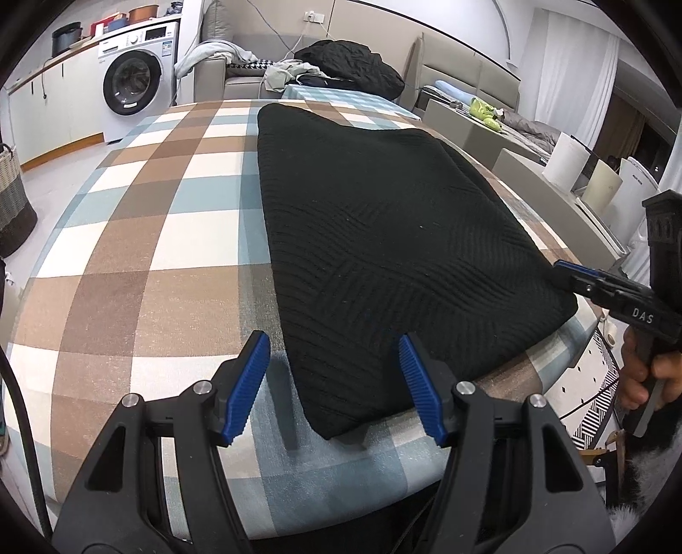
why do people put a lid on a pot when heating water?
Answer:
it keeps the heat in so the water boils faster.
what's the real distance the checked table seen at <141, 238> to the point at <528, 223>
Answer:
50.9 cm.
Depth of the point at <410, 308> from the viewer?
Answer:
13.9 cm.
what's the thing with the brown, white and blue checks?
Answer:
a checked tablecloth
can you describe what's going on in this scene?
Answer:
a dark piece of ribbed fabric is spread out on a checked surface, with black gripper jaws with blue pads in front of it. a hand on the right is holding another gripper. behind that there's a lived-in room with seating, some piled-up clothes and white cabinets.
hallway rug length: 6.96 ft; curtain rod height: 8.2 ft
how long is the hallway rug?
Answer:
the hallway rug is 6.96 ft long.
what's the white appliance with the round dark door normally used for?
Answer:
it's normally used for washing clothes.
